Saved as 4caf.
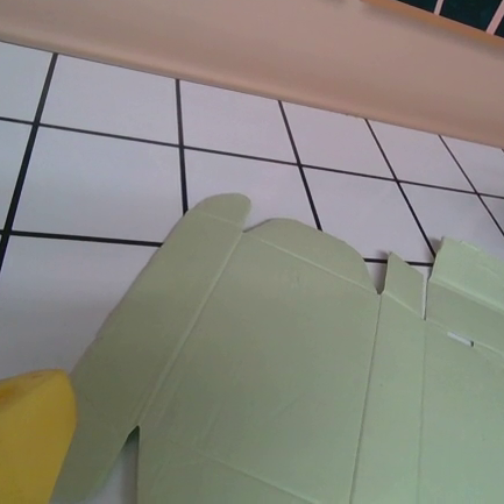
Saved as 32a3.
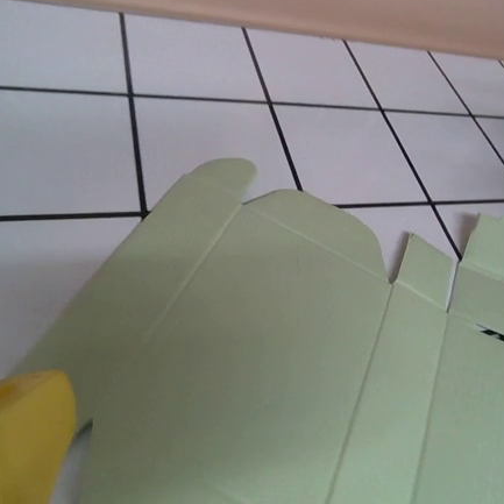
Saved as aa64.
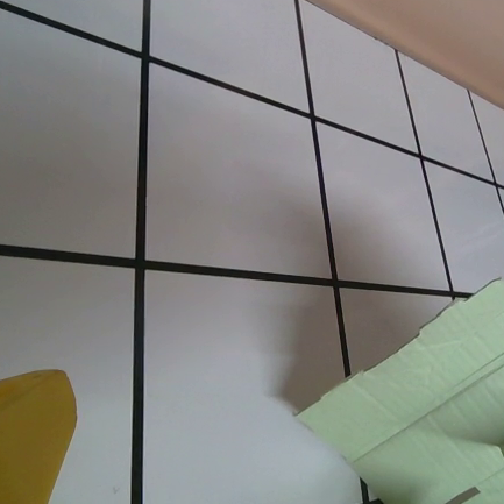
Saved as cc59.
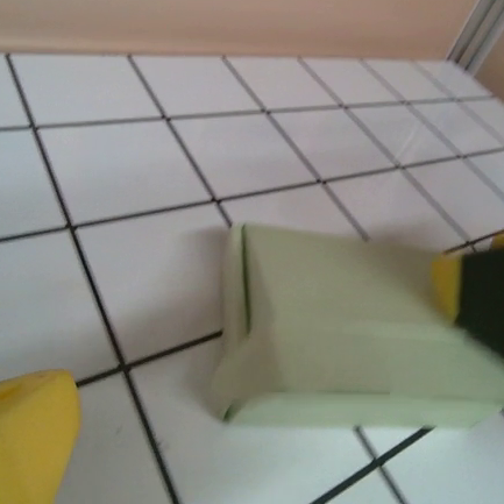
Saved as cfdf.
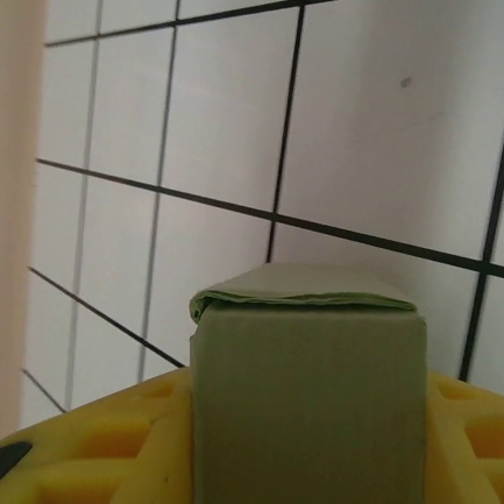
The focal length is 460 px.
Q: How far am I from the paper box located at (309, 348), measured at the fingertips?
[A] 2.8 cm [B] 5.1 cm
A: [A]
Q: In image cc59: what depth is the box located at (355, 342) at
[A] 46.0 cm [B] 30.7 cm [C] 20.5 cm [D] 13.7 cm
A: [C]
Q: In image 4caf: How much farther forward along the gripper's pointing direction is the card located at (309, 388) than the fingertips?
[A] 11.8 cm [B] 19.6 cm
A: [A]
